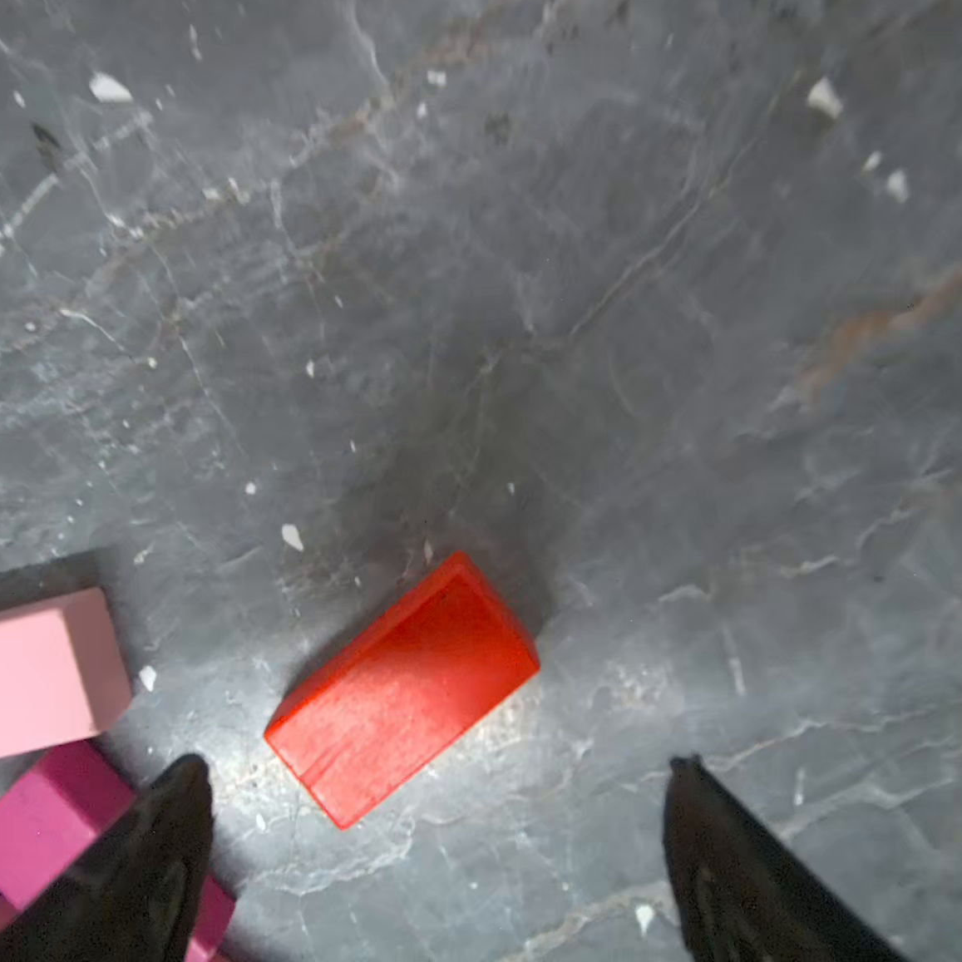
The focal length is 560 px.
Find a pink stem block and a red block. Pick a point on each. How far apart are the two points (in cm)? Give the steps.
Pink stem block: at (56, 811), depth: about 13.0 cm
Red block: at (444, 655), depth: about 12.0 cm
Gap across the image: about 9.8 cm
Depth gap = 13.0 - 12.0 = 1.0 cm
Straight-line distance = sqrt(gap across the image^2 + depth gap^2) = sqrt(9.8^2 + 1.0^2) = 9.9 cm
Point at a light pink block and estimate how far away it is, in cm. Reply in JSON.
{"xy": [12, 683], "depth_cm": 12.7}
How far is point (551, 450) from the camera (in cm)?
13.1
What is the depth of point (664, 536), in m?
0.133
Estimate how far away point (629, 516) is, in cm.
13.2
